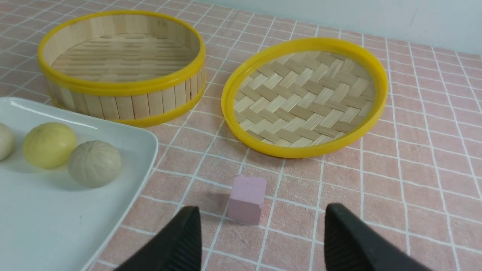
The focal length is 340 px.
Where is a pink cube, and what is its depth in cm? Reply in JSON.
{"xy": [248, 191], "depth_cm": 34.5}
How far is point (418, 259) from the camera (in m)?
0.344
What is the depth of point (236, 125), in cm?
45.9
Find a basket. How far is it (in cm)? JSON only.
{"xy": [121, 57], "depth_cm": 53.0}
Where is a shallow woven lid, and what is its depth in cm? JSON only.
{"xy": [305, 97], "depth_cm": 49.2}
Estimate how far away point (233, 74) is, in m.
0.517
